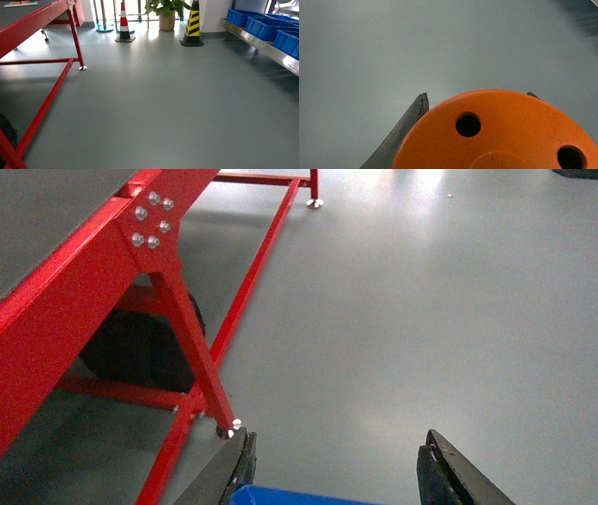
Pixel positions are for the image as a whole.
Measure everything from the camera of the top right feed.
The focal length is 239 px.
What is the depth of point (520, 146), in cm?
6.5
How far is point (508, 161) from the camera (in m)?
0.063
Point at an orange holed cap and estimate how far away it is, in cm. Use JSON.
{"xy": [502, 150], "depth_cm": 6.5}
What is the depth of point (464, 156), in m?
0.064
